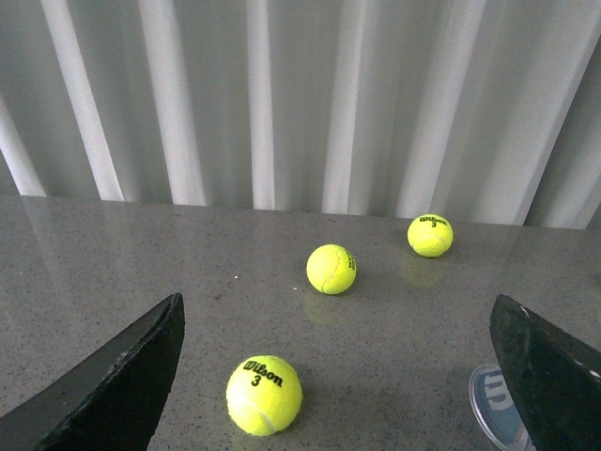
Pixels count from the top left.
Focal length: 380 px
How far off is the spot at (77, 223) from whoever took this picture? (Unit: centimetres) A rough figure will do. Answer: 64 centimetres
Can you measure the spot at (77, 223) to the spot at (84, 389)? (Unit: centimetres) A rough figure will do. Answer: 67 centimetres
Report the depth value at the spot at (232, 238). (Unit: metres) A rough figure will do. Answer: 0.62 metres
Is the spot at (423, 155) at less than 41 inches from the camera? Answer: yes
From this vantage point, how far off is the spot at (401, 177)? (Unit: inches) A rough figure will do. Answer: 27 inches
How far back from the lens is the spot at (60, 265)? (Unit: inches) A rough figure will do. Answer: 21 inches
